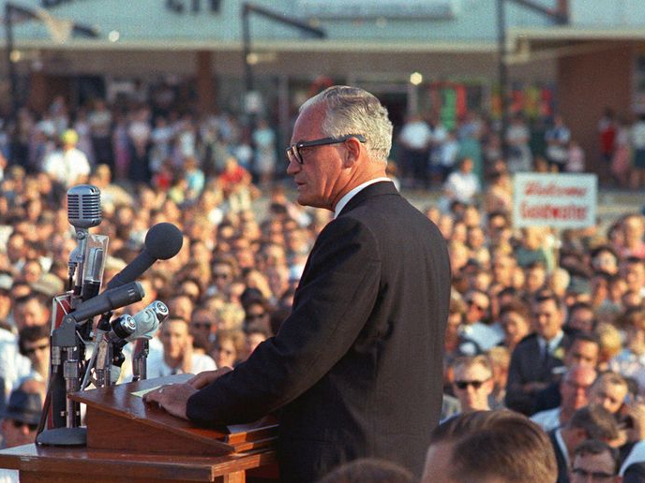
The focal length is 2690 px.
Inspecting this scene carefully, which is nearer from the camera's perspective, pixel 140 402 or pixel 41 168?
pixel 140 402

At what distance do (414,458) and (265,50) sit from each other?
50.4 metres

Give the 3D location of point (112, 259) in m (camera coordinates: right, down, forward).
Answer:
(-1.77, 0.15, 22.65)

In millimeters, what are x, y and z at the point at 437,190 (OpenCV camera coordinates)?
(2100, -934, 49261)

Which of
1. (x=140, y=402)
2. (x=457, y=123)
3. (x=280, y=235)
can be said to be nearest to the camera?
(x=140, y=402)

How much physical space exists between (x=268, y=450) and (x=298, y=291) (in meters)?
0.41

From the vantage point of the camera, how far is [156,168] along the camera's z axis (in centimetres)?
5232

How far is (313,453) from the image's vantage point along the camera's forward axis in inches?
260

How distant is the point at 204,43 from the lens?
56.5 meters

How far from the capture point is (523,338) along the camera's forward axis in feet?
63.3

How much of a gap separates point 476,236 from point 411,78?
2757 centimetres

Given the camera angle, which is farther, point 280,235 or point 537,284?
point 280,235

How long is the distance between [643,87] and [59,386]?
4738cm

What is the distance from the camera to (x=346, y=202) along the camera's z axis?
7046mm

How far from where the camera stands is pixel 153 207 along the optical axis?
3465cm

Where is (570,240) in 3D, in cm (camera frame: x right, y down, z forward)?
(283, -2, 3077)

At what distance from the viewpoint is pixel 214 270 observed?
24.5 metres

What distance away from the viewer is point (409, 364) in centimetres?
680

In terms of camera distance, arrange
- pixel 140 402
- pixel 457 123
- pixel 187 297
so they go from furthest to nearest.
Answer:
pixel 457 123 → pixel 187 297 → pixel 140 402

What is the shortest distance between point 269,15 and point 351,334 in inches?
1808

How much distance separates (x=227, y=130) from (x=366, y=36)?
4150mm

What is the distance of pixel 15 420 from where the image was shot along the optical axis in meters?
13.7
